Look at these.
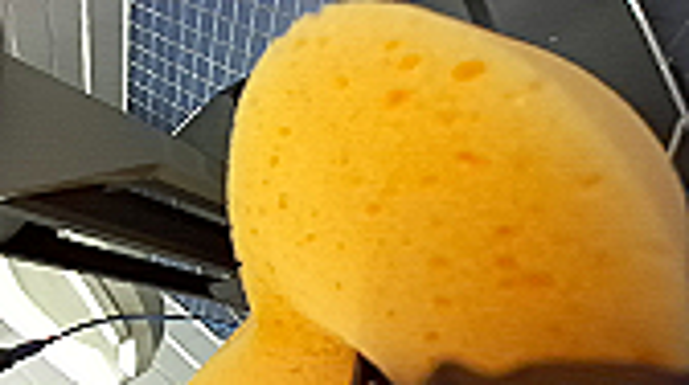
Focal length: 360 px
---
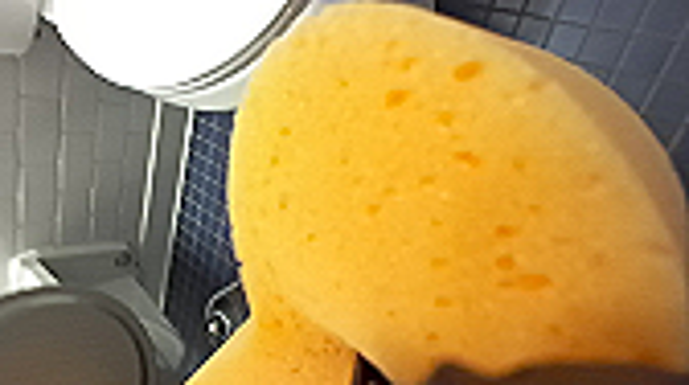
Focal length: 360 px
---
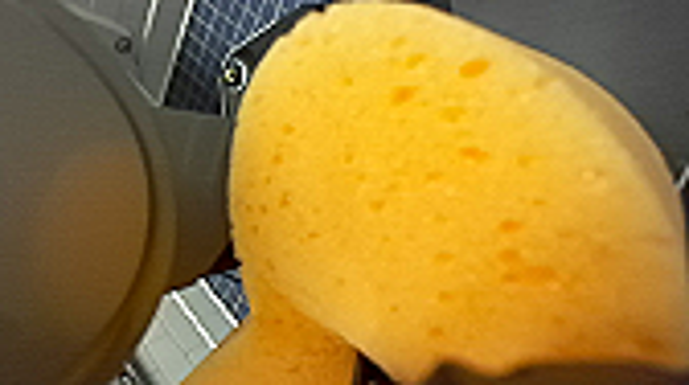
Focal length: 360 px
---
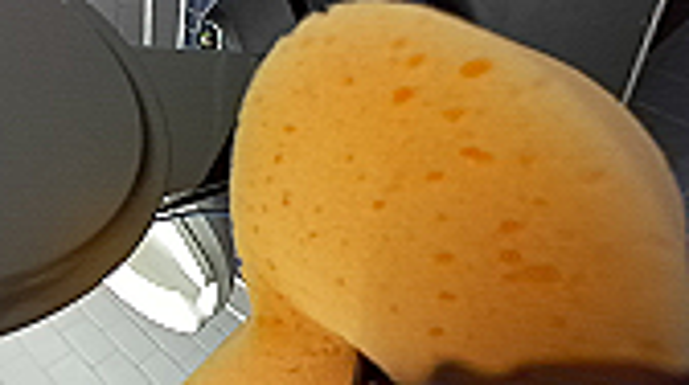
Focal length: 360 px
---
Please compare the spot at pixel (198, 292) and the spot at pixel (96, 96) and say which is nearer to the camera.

the spot at pixel (96, 96)

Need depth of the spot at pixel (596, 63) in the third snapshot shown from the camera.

34.5 cm

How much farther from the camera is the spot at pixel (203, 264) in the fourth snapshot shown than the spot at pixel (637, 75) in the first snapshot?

37.3 cm

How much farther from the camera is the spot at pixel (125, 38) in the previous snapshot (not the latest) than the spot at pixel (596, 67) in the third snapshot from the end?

44.7 cm

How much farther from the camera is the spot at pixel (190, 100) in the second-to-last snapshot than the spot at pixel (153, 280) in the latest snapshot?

36.3 cm

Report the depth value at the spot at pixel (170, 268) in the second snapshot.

127.4 cm

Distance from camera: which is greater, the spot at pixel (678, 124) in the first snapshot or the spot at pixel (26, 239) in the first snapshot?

the spot at pixel (678, 124) in the first snapshot

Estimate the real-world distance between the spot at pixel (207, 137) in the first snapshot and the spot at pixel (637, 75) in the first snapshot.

51.2 cm

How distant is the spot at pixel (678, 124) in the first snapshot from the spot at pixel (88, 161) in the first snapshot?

39.4 cm

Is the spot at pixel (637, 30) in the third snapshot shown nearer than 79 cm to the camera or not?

yes

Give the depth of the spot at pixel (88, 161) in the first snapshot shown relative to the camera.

19.0 cm

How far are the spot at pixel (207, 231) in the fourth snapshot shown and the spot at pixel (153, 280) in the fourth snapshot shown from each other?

25.2 cm

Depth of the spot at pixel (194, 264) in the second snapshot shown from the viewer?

119.2 cm

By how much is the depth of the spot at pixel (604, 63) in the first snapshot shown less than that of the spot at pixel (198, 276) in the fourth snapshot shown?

38.0 cm

